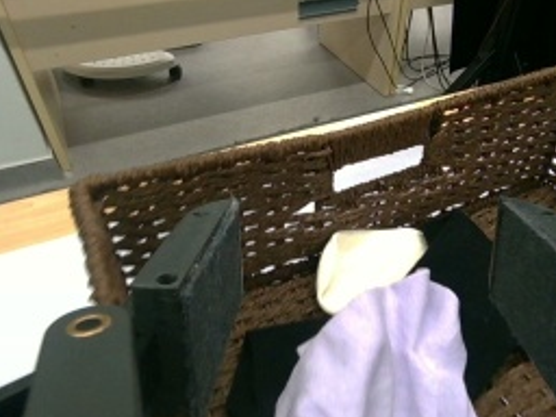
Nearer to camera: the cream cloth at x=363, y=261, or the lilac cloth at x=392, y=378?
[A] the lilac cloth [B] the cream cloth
[A]
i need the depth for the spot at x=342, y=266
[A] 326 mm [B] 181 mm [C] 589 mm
[A]
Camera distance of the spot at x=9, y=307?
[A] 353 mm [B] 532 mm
[A]
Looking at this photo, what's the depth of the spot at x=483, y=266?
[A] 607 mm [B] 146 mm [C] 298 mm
[C]
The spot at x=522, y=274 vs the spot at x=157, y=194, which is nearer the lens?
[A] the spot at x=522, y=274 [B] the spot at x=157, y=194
[A]
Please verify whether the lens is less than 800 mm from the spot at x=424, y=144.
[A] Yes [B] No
[A]
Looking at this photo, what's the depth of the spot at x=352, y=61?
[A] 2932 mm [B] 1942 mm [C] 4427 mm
[B]
